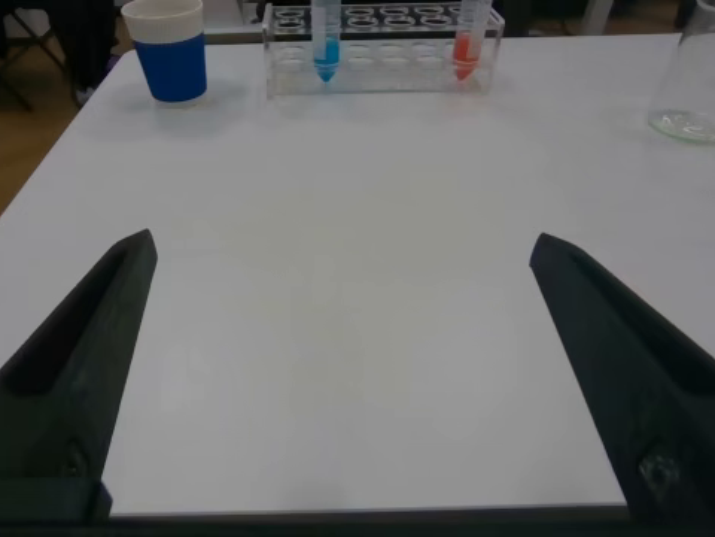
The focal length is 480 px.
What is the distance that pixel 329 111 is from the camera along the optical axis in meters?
0.49

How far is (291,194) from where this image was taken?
15.01 inches

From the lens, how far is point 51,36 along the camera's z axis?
2.76 meters

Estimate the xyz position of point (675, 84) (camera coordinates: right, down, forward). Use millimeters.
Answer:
(275, -160, 446)

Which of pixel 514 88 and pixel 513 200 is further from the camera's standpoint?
pixel 514 88

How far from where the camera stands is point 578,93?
535 millimetres

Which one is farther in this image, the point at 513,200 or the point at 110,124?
the point at 110,124

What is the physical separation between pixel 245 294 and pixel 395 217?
0.13 meters

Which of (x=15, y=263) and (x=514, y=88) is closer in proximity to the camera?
(x=15, y=263)

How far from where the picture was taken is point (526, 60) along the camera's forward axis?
23.46 inches

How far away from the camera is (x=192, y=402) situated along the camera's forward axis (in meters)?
0.24

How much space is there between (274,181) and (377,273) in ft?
0.43

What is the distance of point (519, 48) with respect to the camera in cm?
62.4

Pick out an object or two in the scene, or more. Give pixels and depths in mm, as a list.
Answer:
- blue tube (326,38): 479 mm

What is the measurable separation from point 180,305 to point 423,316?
0.491ft

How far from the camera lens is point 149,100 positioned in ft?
1.61

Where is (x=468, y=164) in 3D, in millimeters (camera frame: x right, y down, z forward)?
(93, -88, 423)

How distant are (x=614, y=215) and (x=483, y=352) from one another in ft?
0.59
